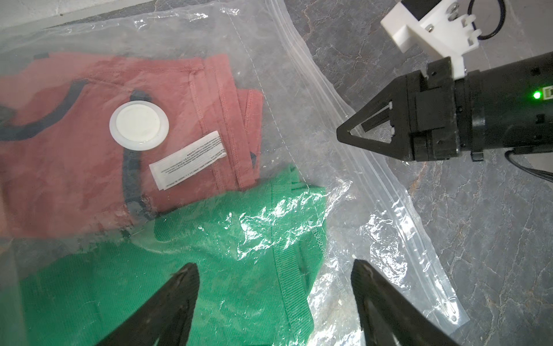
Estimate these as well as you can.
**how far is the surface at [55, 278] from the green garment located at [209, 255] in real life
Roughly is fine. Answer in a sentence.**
The distance is about 13 cm.

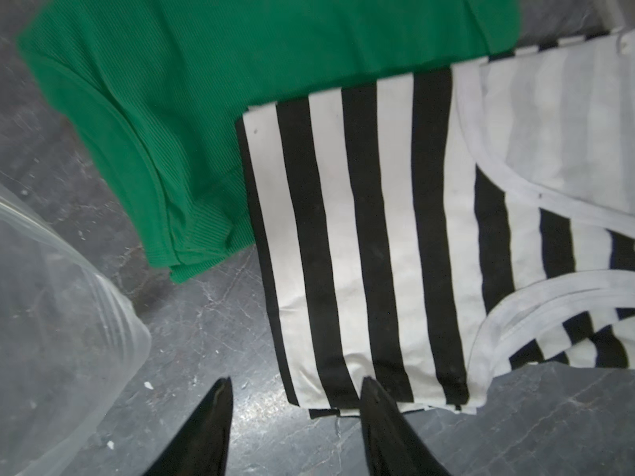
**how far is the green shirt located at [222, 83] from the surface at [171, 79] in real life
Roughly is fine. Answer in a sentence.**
The distance is about 3 cm.

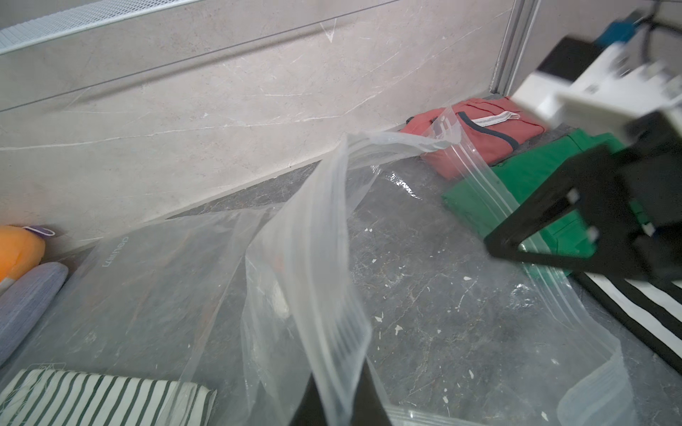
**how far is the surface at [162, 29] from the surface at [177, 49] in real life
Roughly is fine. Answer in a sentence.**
The distance is about 3 cm.

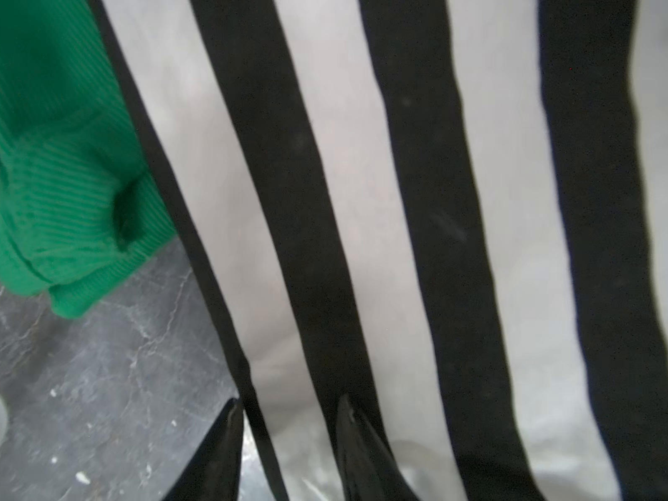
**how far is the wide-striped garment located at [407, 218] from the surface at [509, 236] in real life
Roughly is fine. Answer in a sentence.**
The distance is about 3 cm.

